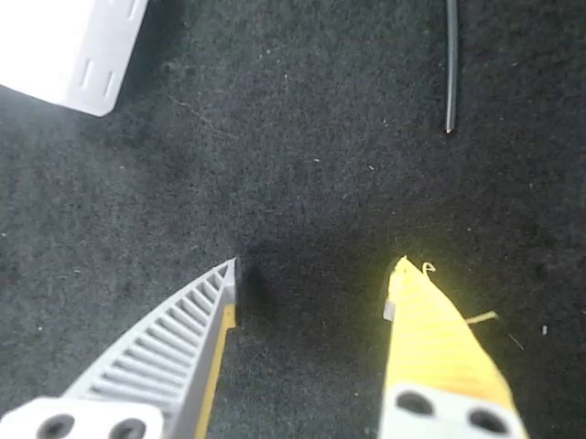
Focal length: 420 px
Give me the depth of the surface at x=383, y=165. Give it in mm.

118 millimeters.

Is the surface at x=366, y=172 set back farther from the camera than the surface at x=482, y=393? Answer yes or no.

Yes.

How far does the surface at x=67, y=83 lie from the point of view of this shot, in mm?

103 millimeters.

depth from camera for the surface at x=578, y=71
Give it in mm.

113 millimeters.

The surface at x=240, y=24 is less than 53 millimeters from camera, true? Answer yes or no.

No.

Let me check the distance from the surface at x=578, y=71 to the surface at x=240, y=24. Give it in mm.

93 millimeters.

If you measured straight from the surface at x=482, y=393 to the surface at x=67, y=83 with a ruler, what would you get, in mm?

113 millimeters.

